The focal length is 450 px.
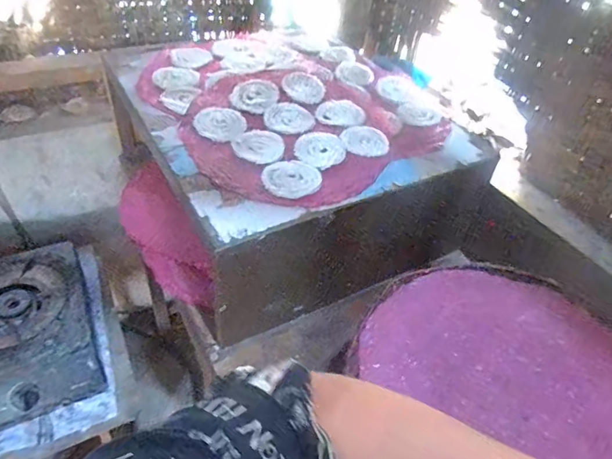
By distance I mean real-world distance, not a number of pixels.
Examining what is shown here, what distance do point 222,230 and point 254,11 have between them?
0.888 meters

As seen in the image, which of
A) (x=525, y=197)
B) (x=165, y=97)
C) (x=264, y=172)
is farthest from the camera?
(x=525, y=197)

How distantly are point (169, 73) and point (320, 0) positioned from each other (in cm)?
62.2

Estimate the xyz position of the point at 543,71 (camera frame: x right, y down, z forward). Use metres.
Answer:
(0.463, -0.307, 0.885)

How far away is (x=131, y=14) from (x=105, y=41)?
9.6cm

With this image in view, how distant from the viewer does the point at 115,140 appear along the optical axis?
3.642ft

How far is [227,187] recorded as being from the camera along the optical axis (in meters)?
0.658

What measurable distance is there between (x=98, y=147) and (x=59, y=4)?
1.121ft

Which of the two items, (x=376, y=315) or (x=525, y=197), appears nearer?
(x=376, y=315)

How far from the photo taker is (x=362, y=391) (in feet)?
1.002

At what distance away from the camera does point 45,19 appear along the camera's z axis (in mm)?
1061

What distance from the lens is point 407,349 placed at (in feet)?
1.719

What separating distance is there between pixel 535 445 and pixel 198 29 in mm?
1180

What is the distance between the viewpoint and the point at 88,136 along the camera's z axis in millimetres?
1187

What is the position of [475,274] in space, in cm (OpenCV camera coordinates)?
(22.7, 6.0, 60.9)

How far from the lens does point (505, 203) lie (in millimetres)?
772

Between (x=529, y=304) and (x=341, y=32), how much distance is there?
39.76 inches

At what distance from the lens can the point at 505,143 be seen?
108.7 centimetres

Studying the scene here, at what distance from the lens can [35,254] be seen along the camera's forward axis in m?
1.085

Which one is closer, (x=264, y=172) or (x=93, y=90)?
(x=264, y=172)

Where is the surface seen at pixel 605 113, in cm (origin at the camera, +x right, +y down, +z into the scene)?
(52.3, -20.4, 79.4)

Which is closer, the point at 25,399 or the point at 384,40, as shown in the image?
the point at 25,399

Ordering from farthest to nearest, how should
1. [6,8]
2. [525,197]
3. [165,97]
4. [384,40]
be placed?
1. [384,40]
2. [6,8]
3. [525,197]
4. [165,97]
